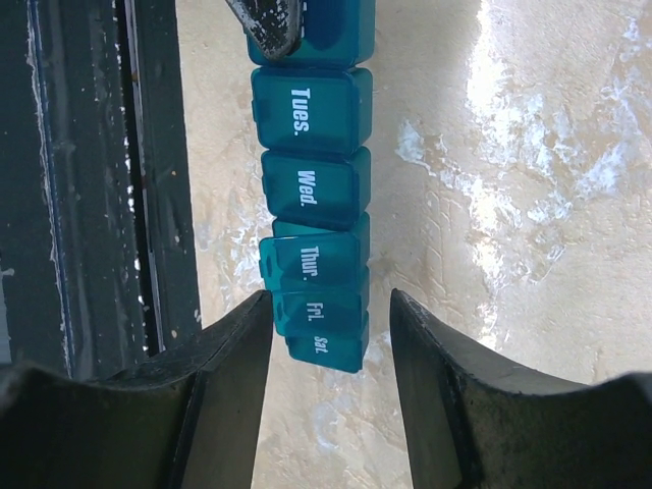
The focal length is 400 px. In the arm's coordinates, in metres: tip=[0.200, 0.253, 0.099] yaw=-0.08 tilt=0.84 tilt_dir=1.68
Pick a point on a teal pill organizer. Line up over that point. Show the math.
Teal pill organizer: at (309, 111)
Going straight down, the gripper lands at: (339, 291)
Gap right in the image ≈ -0.005 m
Gap up in the image ≈ 0.066 m
Image right, in the arm's axes = (cos(yaw), sin(yaw)) = (cos(-0.08), sin(-0.08)) = (0.997, -0.080)
Image up, in the arm's axes = (-sin(yaw), cos(yaw)) = (0.080, 0.997)
Move = gap right × image right + gap up × image up = -0.005 × (0.997, -0.080) + 0.066 × (0.080, 0.997) = (0.000, 0.066) m
New position = tip + move = (0.200, 0.253) + (0.000, 0.066) = (0.200, 0.319) m
Length of the move = √(0.000² + 0.066²) = 0.066 m
Lined up to begin with (within 0.02 m)? 0.066 ≥ 0.02, so no
